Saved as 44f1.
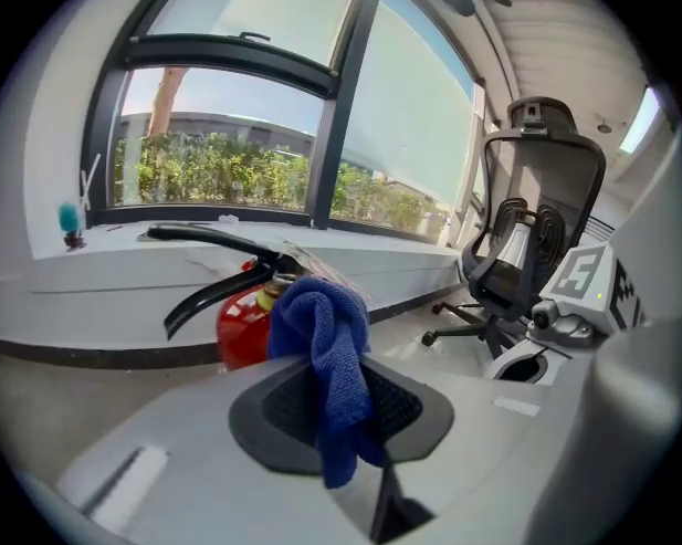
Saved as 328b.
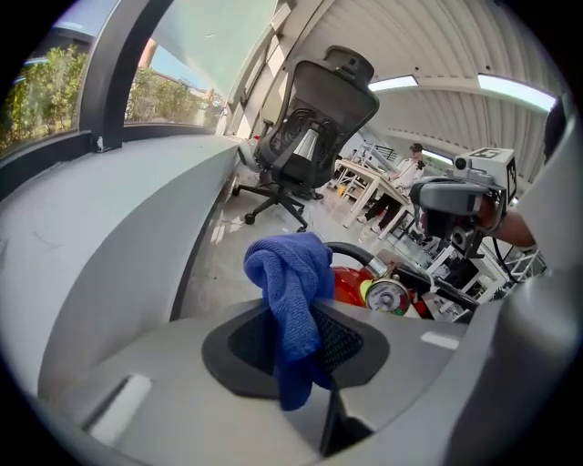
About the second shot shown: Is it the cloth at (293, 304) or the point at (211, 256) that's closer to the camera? cloth at (293, 304)
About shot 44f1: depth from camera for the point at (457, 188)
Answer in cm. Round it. 146
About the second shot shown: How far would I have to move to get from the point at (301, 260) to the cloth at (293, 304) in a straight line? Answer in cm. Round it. 3
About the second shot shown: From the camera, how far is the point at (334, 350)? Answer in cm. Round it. 7
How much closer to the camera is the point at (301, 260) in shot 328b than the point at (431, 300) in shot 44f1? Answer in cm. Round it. 109
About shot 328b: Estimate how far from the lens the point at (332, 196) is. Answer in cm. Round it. 310
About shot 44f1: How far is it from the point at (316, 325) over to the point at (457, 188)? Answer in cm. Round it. 207
